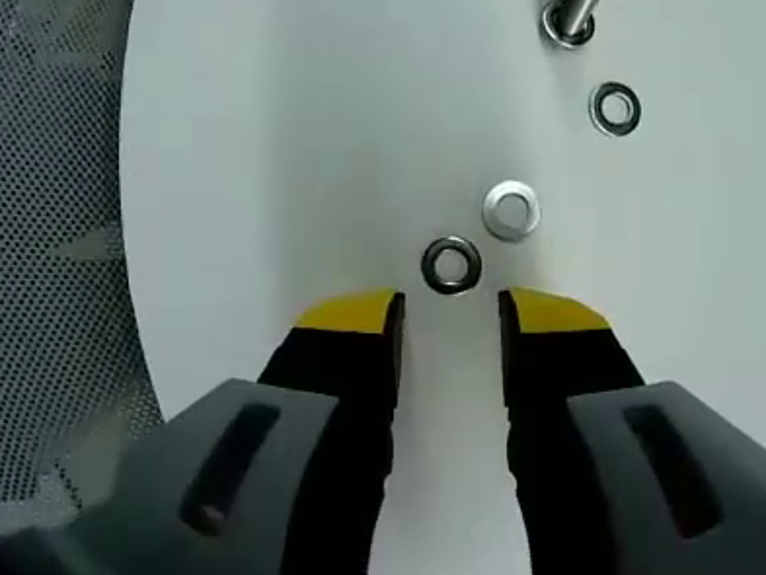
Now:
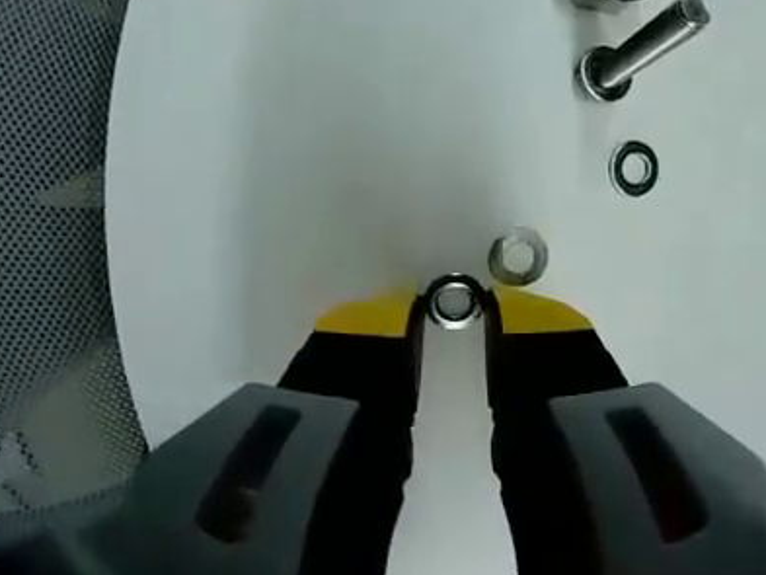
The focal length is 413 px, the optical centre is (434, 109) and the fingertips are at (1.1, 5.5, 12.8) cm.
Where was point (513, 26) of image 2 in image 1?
out of view
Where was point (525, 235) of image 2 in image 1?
[515, 188]
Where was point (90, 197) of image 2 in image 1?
[110, 249]
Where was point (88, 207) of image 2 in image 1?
[109, 258]
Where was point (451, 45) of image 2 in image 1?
[419, 24]
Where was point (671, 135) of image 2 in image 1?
[648, 72]
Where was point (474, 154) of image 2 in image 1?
[454, 118]
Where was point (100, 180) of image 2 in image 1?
[118, 229]
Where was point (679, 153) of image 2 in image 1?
[658, 88]
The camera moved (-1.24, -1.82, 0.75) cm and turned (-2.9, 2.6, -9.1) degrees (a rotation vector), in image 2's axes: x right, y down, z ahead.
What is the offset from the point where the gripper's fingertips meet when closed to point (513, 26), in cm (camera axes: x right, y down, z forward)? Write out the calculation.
In image 1: out of view, so can't triangulate
Depth by eye ≈ 14.3 cm
Right of the camera = (x − centre x) × depth / focal length = (513 − 434) × 14.3 / 413 = 2.7 cm
Down from the camera = (y − centre y) × depth / focal length = (26 − 109) × 14.3 / 413 = -2.9 cm
From the fingertips = (right, down, depth) − fingertips = (2.7, -2.9, 14.3) − (1.1, 5.5, 12.8) = (1.6, -8.4, 1.5) cm
Between the fingers? no
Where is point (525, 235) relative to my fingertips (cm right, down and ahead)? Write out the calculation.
In image 1: (515, 188)
Lens distortion: small
With the camera's turn undone = (515, 188) rotated by (2.9, -2.6, 9.1) degrees = (484, 176)
Disparity in y = 176 − 235 = -59 px
Pixels from centre = 176 − 109 = 67 px
Depth = (focal length × move down − pixels from centre × move ahead) / disparity = (413 × (-1.82) − 67 × 0.75) / (-59) = (-751.66 − 50.25) / (-59) = -801.91 / (-59) = 13.6 cm
Right of the camera ≈ 3.2 cm
Down from the camera ≈ 4.4 cm
From the fingertips = (right, down, depth) − fingertips = (3.2, 4.4, 13.6) − (1.1, 5.5, 12.8) = (2.1, -1.1, 0.8) cm
Between the fingers? maybe
